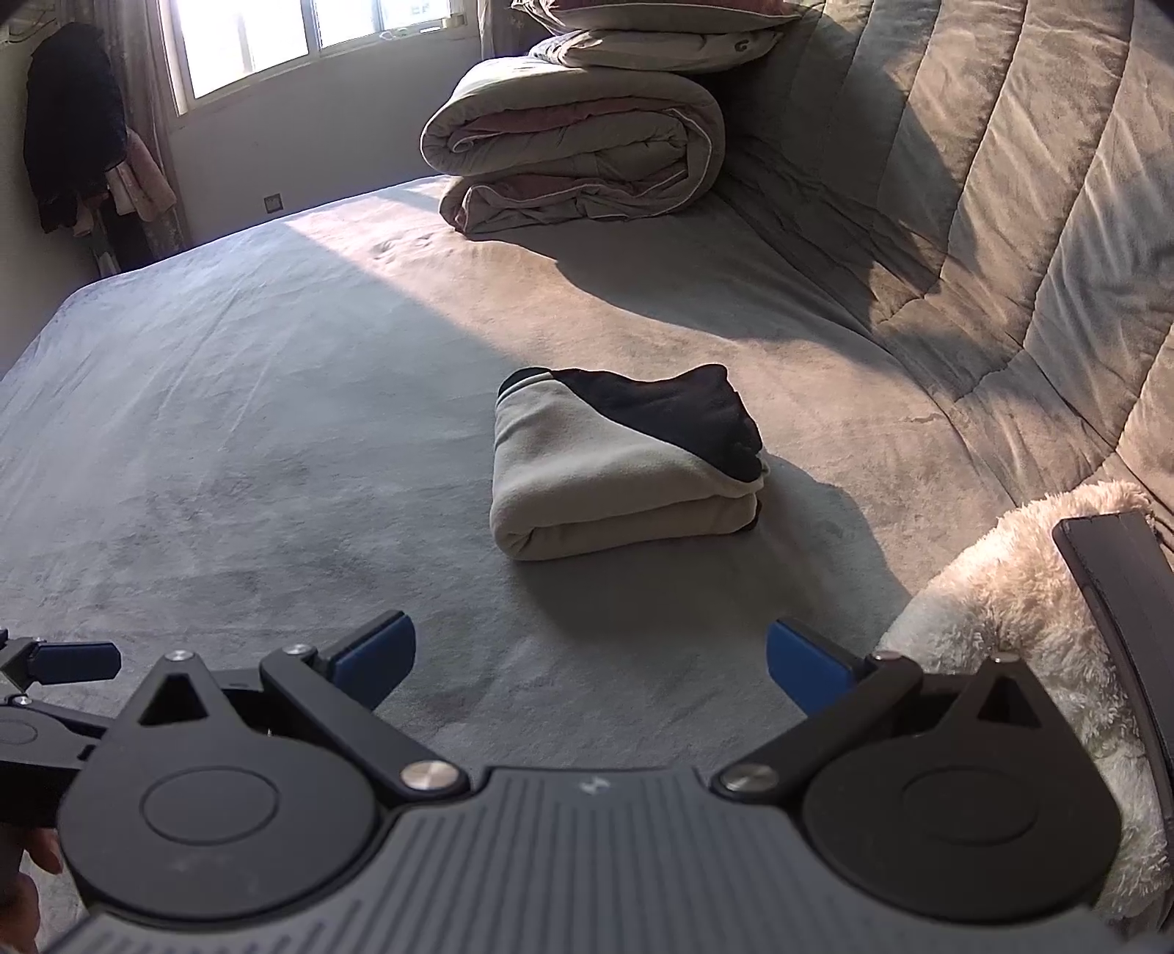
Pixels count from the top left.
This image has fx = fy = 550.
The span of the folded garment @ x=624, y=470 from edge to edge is 19.4 cm.
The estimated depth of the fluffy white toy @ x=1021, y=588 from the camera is 24.0 cm.
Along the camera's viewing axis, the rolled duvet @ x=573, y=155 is 78.9 cm out.
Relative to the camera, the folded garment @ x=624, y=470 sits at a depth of 35.6 cm.
